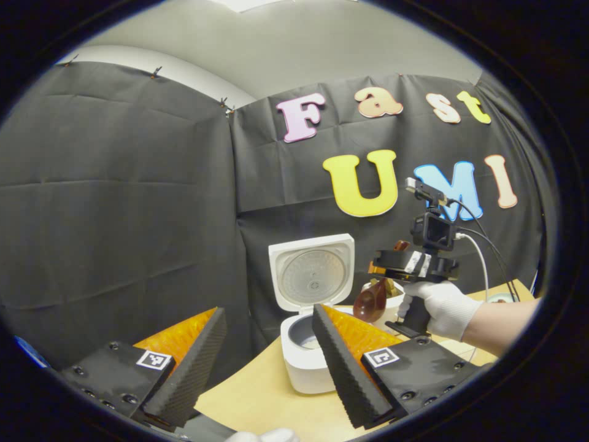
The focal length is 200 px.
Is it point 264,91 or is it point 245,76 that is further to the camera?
point 264,91

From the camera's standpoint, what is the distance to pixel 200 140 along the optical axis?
0.97 m

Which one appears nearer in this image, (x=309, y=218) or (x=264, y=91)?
(x=309, y=218)

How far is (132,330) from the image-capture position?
0.44 metres

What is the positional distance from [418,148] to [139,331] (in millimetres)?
1600

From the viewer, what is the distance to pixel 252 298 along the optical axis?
115.4 centimetres

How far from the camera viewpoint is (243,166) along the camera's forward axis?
46.88 inches

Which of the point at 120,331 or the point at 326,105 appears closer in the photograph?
the point at 120,331

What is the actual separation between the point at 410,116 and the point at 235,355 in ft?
6.20

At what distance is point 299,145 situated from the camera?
1068 mm

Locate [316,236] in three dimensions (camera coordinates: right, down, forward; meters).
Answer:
(0.118, 0.089, 1.021)

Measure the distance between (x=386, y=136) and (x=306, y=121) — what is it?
486mm

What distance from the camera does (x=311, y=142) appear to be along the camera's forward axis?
1042 millimetres

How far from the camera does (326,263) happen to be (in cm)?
61.2

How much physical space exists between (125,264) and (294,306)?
0.66m

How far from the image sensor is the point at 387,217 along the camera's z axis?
0.90 meters

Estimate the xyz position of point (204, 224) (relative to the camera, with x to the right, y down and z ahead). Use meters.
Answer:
(-0.463, 0.019, 0.938)

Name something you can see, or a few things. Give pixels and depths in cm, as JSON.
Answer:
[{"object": "white rice cooker", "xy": [302, 362], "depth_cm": 36.2}]
